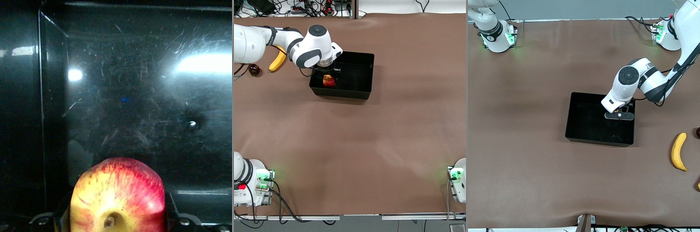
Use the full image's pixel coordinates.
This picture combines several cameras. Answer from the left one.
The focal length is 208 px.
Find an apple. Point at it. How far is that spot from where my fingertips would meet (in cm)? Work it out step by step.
Where the fingertips would meet: pixel (119, 209), depth ~ 16.4 cm
Apple: pixel (117, 209), depth ~ 12.2 cm
Ahead = object depth - fingertip depth = 12.2 - 16.4 = -4.2 cm
Right of the fingertips ~ 0.2 cm
Down from the fingertips ~ -1.6 cm
Straight-line distance = sqrt(ahead**2 + right**2 + down**2) = sqrt((-4.2)**2 + 0.2**2 + (-1.6)**2) = 4.5 cm
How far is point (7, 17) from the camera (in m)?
0.148
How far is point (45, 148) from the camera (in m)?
0.211
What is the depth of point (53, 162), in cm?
21.4
